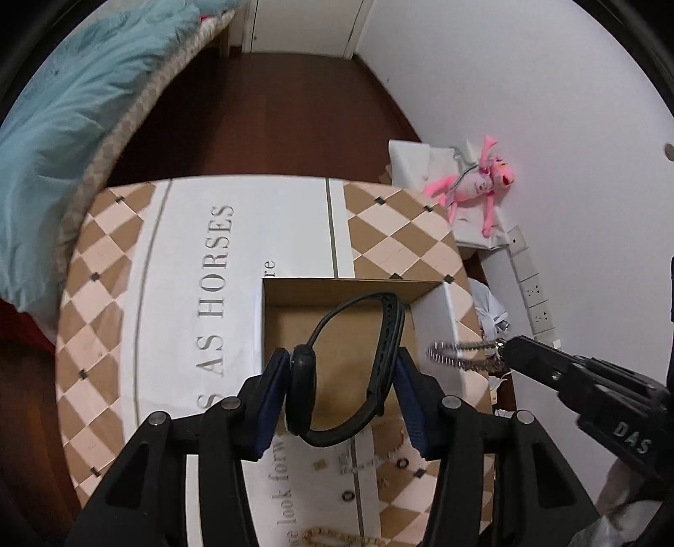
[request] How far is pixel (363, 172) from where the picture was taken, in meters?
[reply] 1.014 m
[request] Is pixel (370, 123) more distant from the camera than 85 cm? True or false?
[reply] True
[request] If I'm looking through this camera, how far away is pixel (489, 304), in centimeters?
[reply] 70.0 cm
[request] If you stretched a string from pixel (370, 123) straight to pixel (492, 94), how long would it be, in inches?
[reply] 28.2 in
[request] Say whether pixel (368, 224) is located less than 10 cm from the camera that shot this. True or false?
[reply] False
